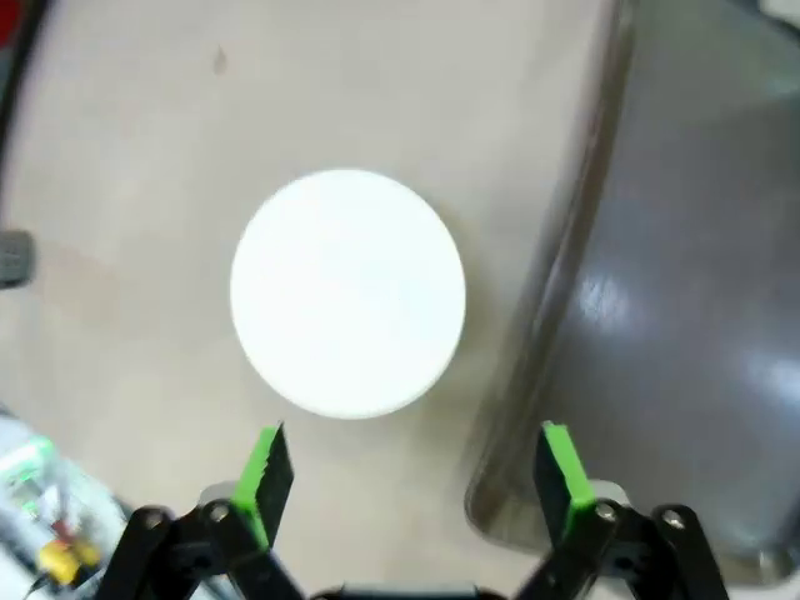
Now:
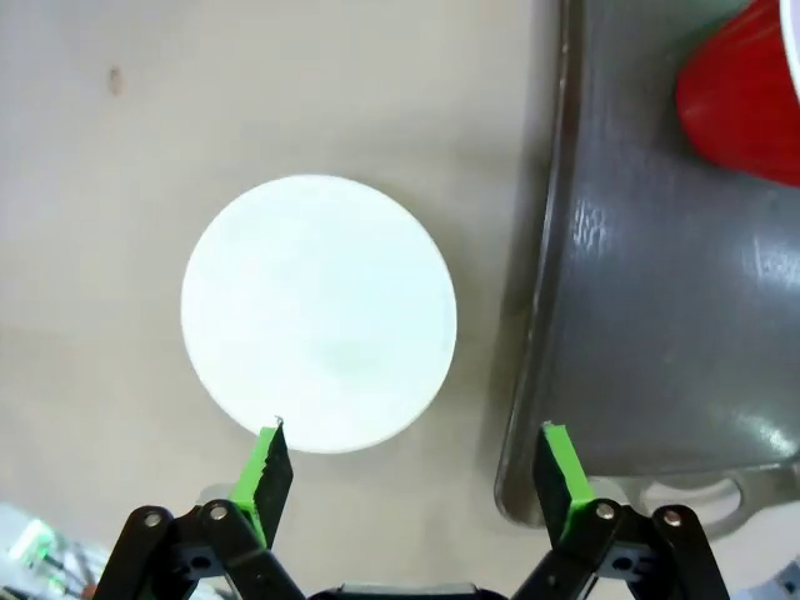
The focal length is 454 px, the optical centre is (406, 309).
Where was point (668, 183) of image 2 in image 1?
[676, 250]
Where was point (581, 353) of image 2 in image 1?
[570, 388]
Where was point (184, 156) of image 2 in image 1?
[265, 142]
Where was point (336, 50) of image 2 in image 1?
[412, 82]
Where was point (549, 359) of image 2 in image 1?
[539, 387]
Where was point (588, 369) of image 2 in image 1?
[573, 405]
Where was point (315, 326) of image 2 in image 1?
[341, 302]
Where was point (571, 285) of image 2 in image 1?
[572, 324]
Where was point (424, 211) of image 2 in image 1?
[456, 233]
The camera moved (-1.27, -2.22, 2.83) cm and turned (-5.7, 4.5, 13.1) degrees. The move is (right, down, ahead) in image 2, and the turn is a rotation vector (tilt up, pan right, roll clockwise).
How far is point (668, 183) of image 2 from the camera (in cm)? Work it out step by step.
Match in image 1: (676, 250)
Lens distortion: too large to triangulate
Depth by eye ≈ 19.4 cm
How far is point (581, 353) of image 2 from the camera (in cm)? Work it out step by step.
Match in image 1: (570, 388)
Lens distortion: too large to triangulate
Depth by eye ≈ 22.0 cm
